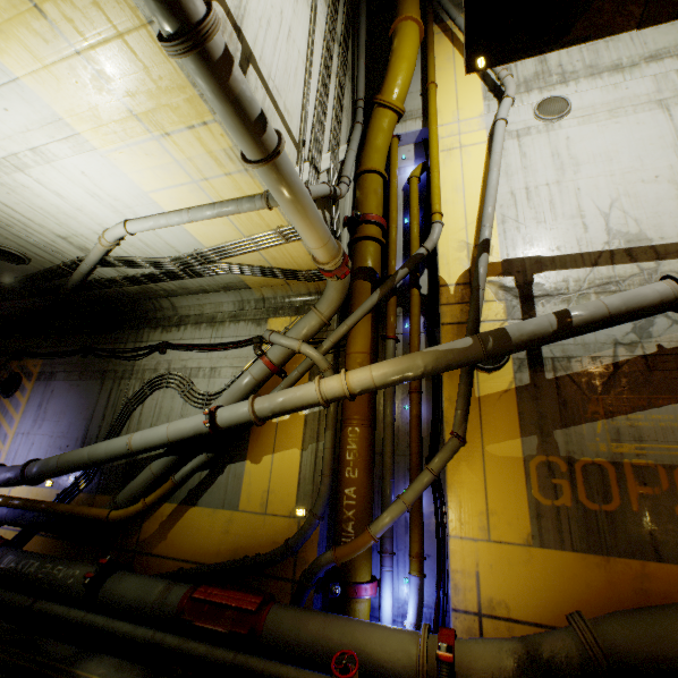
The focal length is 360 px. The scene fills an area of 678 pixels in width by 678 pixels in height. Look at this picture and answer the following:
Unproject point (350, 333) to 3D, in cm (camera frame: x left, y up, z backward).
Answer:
(-27, 12, -822)

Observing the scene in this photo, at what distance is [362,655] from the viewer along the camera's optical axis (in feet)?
17.0

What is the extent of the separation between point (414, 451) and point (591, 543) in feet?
9.89

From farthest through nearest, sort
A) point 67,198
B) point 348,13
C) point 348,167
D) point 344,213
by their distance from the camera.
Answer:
point 348,13, point 344,213, point 348,167, point 67,198

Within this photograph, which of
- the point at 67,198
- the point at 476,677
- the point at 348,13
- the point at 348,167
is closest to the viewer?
the point at 476,677

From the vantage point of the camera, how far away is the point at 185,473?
778cm

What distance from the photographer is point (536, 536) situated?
19.9 ft

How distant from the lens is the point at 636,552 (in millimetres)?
5610

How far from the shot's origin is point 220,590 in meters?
6.37

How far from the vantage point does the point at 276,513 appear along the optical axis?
7556mm

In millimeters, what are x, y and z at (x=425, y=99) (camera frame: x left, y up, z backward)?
(-2521, 6990, -10393)

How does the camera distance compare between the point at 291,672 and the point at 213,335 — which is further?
the point at 213,335

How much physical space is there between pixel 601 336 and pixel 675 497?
9.00 ft

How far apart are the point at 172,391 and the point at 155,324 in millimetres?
2331

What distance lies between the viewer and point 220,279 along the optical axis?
9.06 metres

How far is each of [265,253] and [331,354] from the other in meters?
2.70

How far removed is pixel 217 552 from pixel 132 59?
8.47m

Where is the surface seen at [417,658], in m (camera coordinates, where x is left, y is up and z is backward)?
(-1.06, -4.31, -5.02)

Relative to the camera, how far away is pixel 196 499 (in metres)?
8.23

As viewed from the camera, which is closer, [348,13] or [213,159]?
[213,159]

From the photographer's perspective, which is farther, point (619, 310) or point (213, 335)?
point (213, 335)

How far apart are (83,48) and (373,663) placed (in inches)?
338

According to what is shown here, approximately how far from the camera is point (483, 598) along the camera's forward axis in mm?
6006
